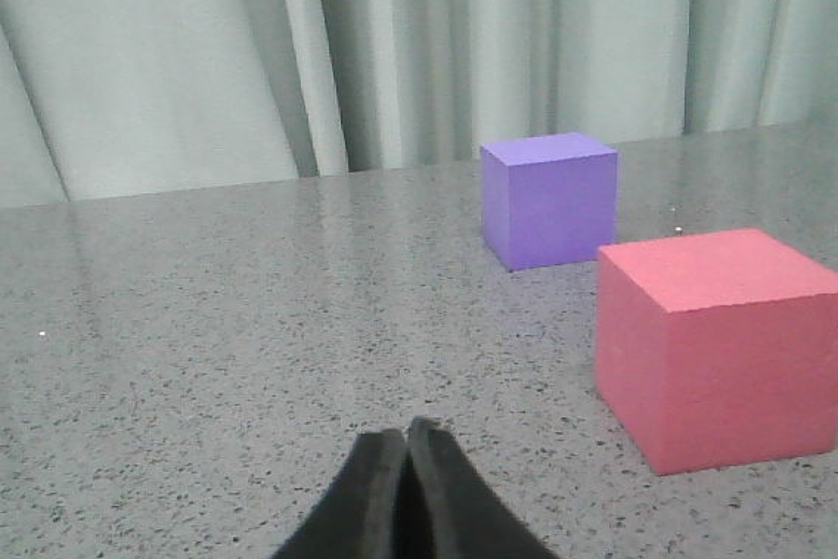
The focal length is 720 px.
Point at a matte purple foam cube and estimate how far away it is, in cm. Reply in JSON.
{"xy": [551, 185], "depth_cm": 38.3}
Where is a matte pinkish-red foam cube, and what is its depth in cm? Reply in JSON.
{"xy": [723, 337], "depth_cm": 21.6}
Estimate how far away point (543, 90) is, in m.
0.665
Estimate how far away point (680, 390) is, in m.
0.223
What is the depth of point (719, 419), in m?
0.228
